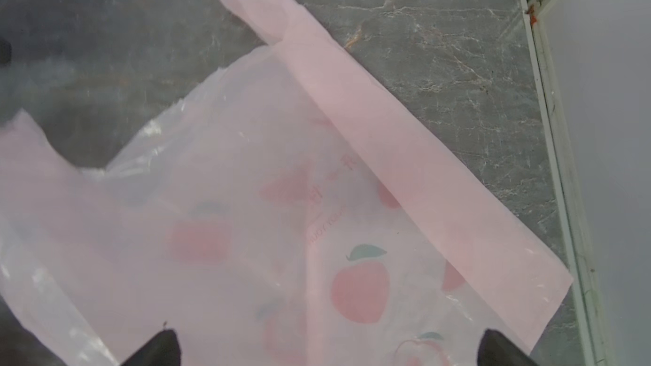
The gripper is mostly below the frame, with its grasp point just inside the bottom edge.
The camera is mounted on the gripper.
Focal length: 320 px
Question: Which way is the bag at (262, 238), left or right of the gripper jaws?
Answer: To center on the bag at (262, 238), the arm must translate left.

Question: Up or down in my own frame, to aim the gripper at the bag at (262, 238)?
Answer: In the gripper frame, the vertical direction toward the bag at (262, 238) is down.

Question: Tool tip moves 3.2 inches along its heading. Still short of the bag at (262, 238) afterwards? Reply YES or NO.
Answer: YES.

